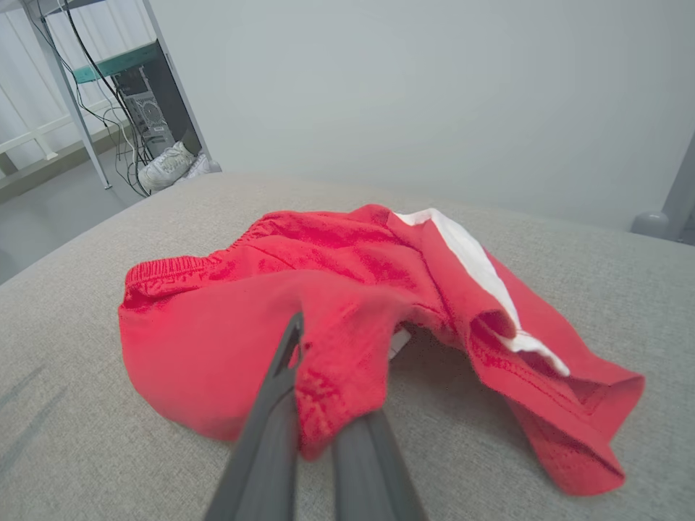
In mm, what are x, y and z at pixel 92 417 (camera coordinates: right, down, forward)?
(-173, 107, 216)

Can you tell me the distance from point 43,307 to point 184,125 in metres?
1.182

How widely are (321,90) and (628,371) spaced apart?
644 mm

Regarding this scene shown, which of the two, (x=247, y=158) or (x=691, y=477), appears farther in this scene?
(x=247, y=158)

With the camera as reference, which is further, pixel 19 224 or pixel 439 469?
pixel 19 224

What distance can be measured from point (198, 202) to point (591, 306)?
1.539ft

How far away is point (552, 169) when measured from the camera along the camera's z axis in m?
0.543

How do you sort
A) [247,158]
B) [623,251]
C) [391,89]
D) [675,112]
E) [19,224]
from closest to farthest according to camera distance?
[623,251] → [675,112] → [391,89] → [247,158] → [19,224]

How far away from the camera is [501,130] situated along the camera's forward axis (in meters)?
0.552

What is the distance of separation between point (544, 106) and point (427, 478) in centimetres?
51.4

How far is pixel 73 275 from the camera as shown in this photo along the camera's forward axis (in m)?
0.394

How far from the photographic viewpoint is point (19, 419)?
229mm

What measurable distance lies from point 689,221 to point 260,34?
2.396ft

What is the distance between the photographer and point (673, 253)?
0.890ft

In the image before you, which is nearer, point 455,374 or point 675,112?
point 455,374

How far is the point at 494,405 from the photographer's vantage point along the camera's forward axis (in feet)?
0.601

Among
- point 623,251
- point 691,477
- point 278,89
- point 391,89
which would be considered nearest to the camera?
point 691,477

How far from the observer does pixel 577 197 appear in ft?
1.780

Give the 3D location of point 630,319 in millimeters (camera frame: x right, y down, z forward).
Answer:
(165, 35, 218)

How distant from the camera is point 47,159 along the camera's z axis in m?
1.793

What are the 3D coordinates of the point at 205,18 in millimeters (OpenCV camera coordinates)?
(-283, -483, 713)

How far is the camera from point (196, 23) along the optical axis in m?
0.730

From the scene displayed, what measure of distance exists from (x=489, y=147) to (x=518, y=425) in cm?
49.0
